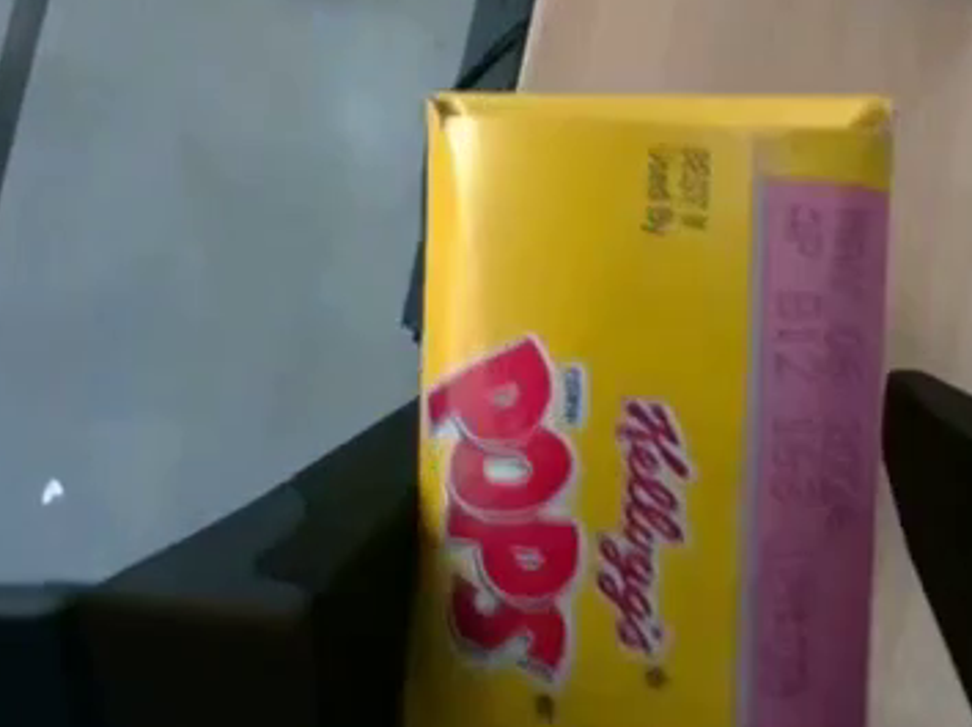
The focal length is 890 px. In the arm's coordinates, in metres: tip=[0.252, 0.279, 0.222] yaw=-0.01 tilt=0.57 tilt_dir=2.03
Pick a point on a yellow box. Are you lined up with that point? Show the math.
Yellow box: at (657, 418)
Going straight down, the gripper lands at: (703, 414)
Error right in the picture: about 0.005 m, after correcting for the viewing angle (in raw pixels, the point is left of the landing spot)
Error up in the picture: about 0.001 m
Picture right, in the arm's axes = (cos(yaw), sin(yaw)) = (cos(-0.01), sin(-0.01)) = (1.000, -0.010)
Picture up, in the arm's axes = (-sin(yaw), cos(yaw)) = (0.010, 1.000)
Move = error right * picture right + error up * picture up = 0.005 * (1.000, -0.010) + 0.001 * (0.010, 1.000) = (0.005, 0.001) m
New position = tip + move = (0.252, 0.279) + (0.005, 0.001) = (0.257, 0.280) m
Length of the move = sqrt(0.005^2 + 0.001^2) = 0.005 m
Lined up (within 0.02 m)? 0.005 < 0.02, so yes
